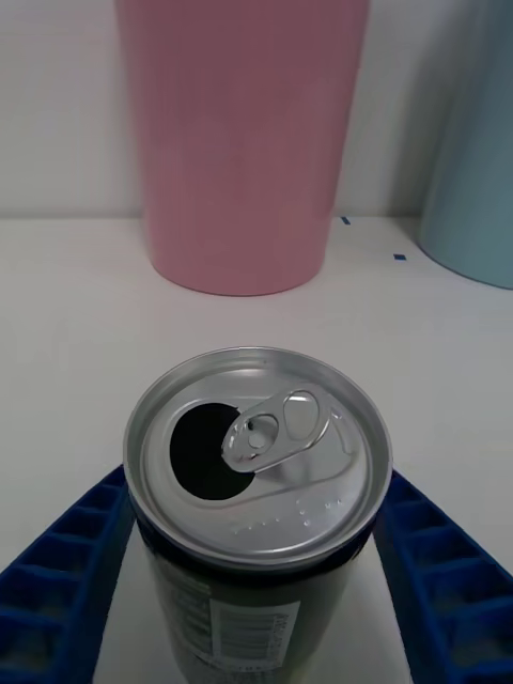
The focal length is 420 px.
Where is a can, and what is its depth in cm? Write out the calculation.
Location: (250, 502)
Opposite edges: (146, 545), (389, 480)
Size in pixels = sqrt((389 - 146)**2 + (545 - 480)**2) = 252 px
True size ~ 4.9 cm
Distance from the camera = focal length * true size / size in pixels = 420 * 4.9 / 252 = 8.2 cm
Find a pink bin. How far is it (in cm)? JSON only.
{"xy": [241, 136], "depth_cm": 24.7}
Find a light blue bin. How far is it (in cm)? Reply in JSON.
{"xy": [469, 210], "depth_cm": 33.0}
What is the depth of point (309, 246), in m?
0.31
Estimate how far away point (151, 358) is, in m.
0.26
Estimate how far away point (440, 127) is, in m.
0.40
